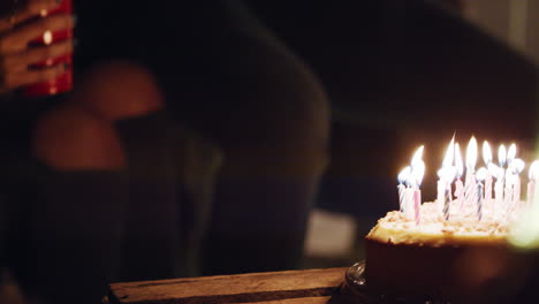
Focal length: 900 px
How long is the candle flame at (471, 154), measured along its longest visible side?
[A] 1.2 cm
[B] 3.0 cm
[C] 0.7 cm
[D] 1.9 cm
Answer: [B]
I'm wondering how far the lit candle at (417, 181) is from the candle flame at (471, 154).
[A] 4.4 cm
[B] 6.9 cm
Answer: [B]
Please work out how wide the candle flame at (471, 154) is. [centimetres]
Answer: 0.8 cm
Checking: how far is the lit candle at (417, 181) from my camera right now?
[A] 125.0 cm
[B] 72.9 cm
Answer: [B]
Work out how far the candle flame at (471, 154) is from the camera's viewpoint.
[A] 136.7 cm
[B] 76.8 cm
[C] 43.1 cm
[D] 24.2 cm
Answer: [B]
